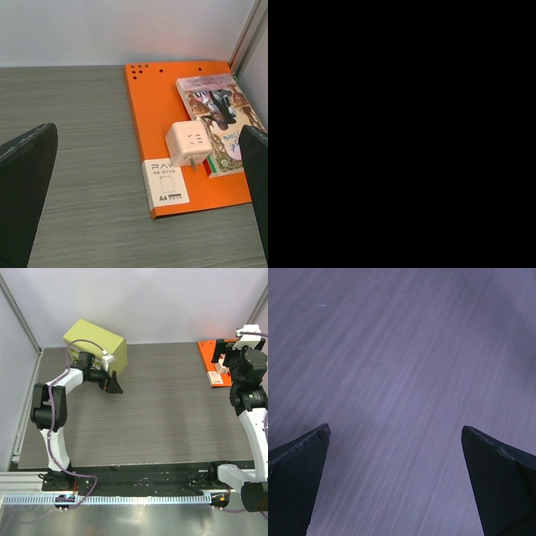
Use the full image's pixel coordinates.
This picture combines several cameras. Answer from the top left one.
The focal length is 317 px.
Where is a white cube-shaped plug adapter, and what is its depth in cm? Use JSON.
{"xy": [188, 144], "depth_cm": 50.0}
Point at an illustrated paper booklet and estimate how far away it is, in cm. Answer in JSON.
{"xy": [220, 119], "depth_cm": 57.6}
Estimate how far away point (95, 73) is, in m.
0.660
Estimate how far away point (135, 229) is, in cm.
47.6
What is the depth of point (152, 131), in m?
0.567
